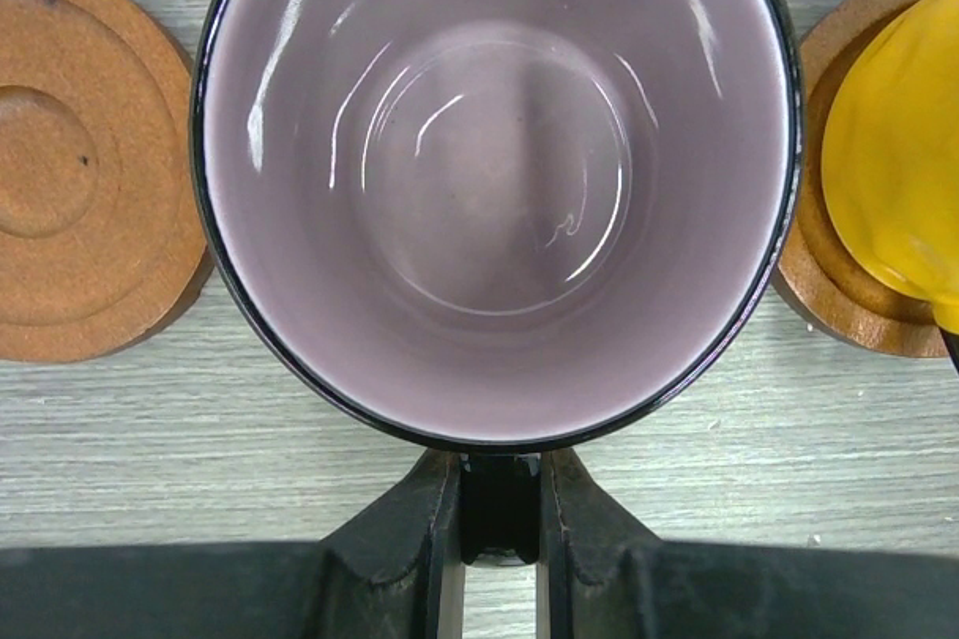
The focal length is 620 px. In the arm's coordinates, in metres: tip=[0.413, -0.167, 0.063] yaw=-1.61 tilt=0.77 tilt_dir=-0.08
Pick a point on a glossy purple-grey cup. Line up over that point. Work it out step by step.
Glossy purple-grey cup: pixel (499, 212)
Where the gripper would land: (496, 443)
Gap right in the image ≈ -0.001 m
Gap up in the image ≈ 0.051 m
Image right, in the arm's axes = (cos(yaw), sin(yaw)) = (cos(-1.61), sin(-1.61)) = (-0.039, -0.999)
Image up, in the arm's axes = (-sin(yaw), cos(yaw)) = (0.999, -0.039)
Move = gap right * image right + gap up * image up = -0.001 * (-0.039, -0.999) + 0.051 * (0.999, -0.039) = (0.051, -0.001) m
New position = tip + move = (0.413, -0.167) + (0.051, -0.001) = (0.464, -0.168) m
Distance to move = sqrt(0.051^2 + (-0.001)^2) = 0.051 m
Lined up already (within 0.02 m)? 0.051 >= 0.02, so no
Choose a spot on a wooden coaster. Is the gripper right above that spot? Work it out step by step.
Wooden coaster: pixel (103, 245)
Where the gripper would land: (496, 443)
Gap right in the image ≈ -0.111 m
Gap up in the image ≈ 0.049 m
Image right, in the arm's axes = (cos(yaw), sin(yaw)) = (cos(-1.61), sin(-1.61)) = (-0.039, -0.999)
Image up, in the arm's axes = (-sin(yaw), cos(yaw)) = (0.999, -0.039)
Move = gap right * image right + gap up * image up = -0.111 * (-0.039, -0.999) + 0.049 * (0.999, -0.039) = (0.053, 0.109) m
New position = tip + move = (0.413, -0.167) + (0.053, 0.109) = (0.466, -0.058) m
Distance to move = sqrt(0.053^2 + 0.109^2) = 0.121 m
Lined up (within 0.02 m)? 0.121 >= 0.02, so no
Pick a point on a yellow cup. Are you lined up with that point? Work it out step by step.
Yellow cup: pixel (917, 141)
Where the gripper would land: (496, 443)
Gap right in the image ≈ 0.085 m
Gap up in the image ≈ 0.068 m
Image right, in the arm's axes = (cos(yaw), sin(yaw)) = (cos(-1.61), sin(-1.61)) = (-0.039, -0.999)
Image up, in the arm's axes = (-sin(yaw), cos(yaw)) = (0.999, -0.039)
Move = gap right * image right + gap up * image up = 0.085 * (-0.039, -0.999) + 0.068 * (0.999, -0.039) = (0.065, -0.088) m
New position = tip + move = (0.413, -0.167) + (0.065, -0.088) = (0.478, -0.255) m
Distance to move = sqrt(0.065^2 + (-0.088)^2) = 0.109 m
Lined up (within 0.02 m)? 0.109 >= 0.02, so no
